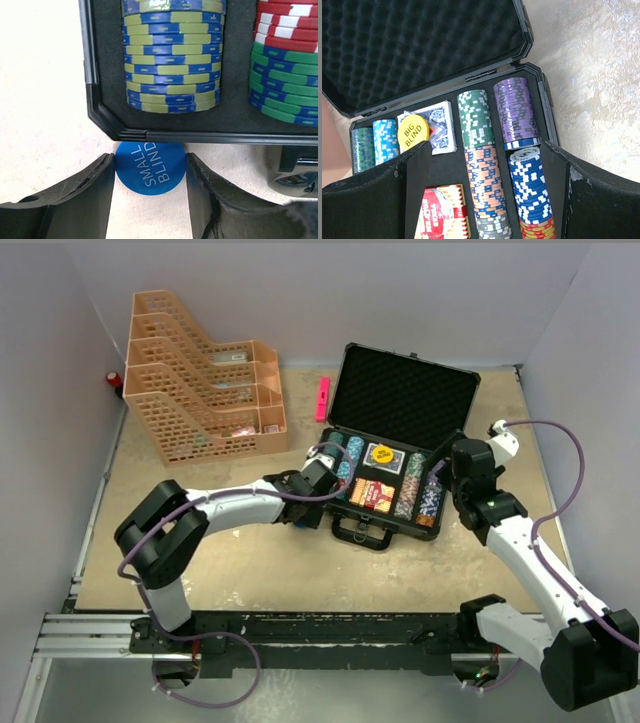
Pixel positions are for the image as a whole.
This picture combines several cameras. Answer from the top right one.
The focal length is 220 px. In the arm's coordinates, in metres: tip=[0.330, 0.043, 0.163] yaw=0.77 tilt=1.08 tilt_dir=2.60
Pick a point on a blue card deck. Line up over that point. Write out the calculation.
Blue card deck: at (443, 124)
Spot straight below the gripper: (521, 146)
Gap right in the image ≈ -0.106 m
Gap up in the image ≈ 0.029 m
Image right, in the arm's axes = (cos(yaw), sin(yaw)) = (cos(0.77), sin(0.77)) = (0.718, 0.696)
Image up, in the arm's axes = (-sin(yaw), cos(yaw)) = (-0.696, 0.718)
Move = gap right * image right + gap up * image up = -0.106 * (0.718, 0.696) + 0.029 * (-0.696, 0.718) = (-0.096, -0.053) m
Goal = tip + move = (0.330, 0.043) + (-0.096, -0.053) = (0.234, -0.010) m
Length of the move = sqrt((-0.096)^2 + (-0.053)^2) = 0.110 m
Lined up to begin with (within 0.02 m)? 0.110 >= 0.02, so no
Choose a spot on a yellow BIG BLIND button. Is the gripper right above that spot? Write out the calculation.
Yellow BIG BLIND button: at (411, 130)
Spot straight below the gripper: (521, 146)
Gap right in the image ≈ -0.143 m
Gap up in the image ≈ 0.020 m
Image right, in the arm's axes = (cos(yaw), sin(yaw)) = (cos(0.77), sin(0.77)) = (0.718, 0.696)
Image up, in the arm's axes = (-sin(yaw), cos(yaw)) = (-0.696, 0.718)
Move = gap right * image right + gap up * image up = -0.143 * (0.718, 0.696) + 0.020 * (-0.696, 0.718) = (-0.117, -0.085) m
Goal = tip + move = (0.330, 0.043) + (-0.117, -0.085) = (0.213, -0.042) m
Length of the move = sqrt((-0.117)^2 + (-0.085)^2) = 0.145 m
Lined up (within 0.02 m)? 0.145 >= 0.02, so no
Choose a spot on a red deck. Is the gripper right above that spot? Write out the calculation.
Red deck: at (439, 214)
Spot straight below the gripper: (521, 146)
Gap right in the image ≈ -0.108 m
Gap up in the image ≈ -0.082 m
Image right, in the arm's axes = (cos(yaw), sin(yaw)) = (cos(0.77), sin(0.77)) = (0.718, 0.696)
Image up, in the arm's axes = (-sin(yaw), cos(yaw)) = (-0.696, 0.718)
Move = gap right * image right + gap up * image up = -0.108 * (0.718, 0.696) + (-0.082) * (-0.696, 0.718) = (-0.020, -0.134) m
Goal = tip + move = (0.330, 0.043) + (-0.020, -0.134) = (0.310, -0.091) m
Length of the move = sqrt((-0.020)^2 + (-0.134)^2) = 0.135 m
Lined up (within 0.02 m)? 0.135 >= 0.02, so no
